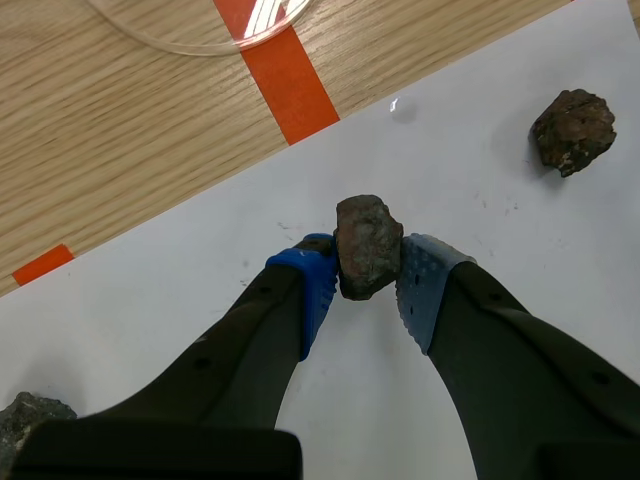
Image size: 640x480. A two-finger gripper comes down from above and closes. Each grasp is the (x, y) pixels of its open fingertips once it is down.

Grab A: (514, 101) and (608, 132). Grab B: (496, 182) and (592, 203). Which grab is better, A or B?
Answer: A

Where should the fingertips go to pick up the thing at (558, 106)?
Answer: [[499, 90], [622, 170]]

